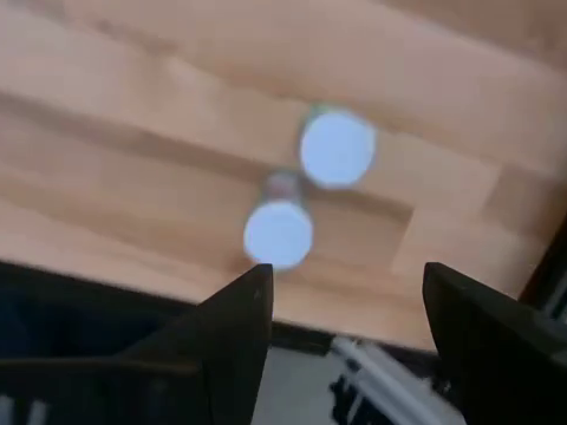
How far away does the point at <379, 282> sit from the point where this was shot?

Around 23.1cm.

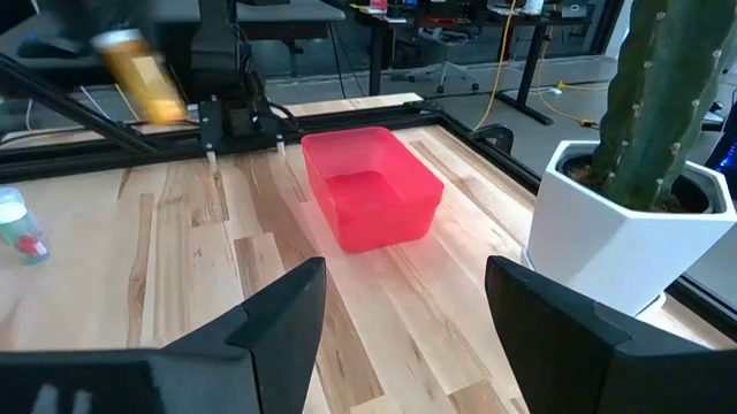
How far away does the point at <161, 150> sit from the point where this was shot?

Around 55.5cm.

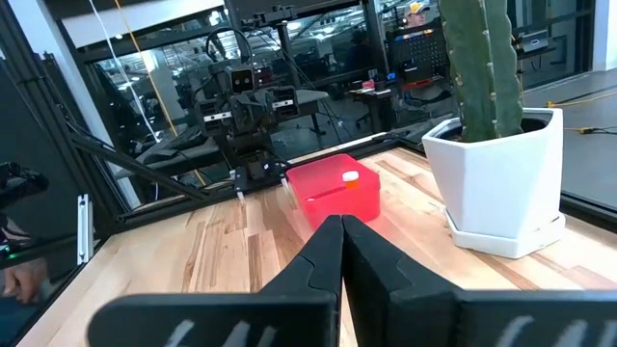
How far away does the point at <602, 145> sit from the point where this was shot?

Around 239.9cm.

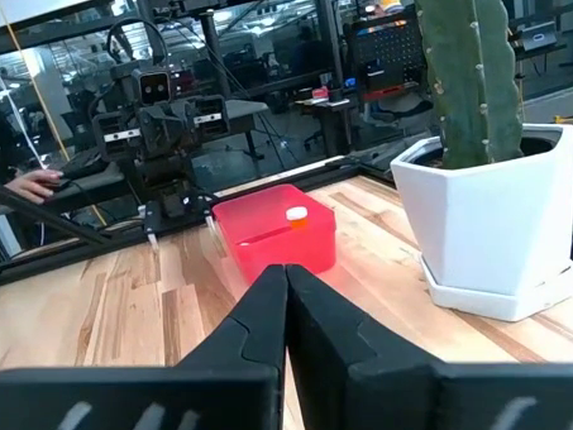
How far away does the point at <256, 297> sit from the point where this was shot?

Around 8.3cm.

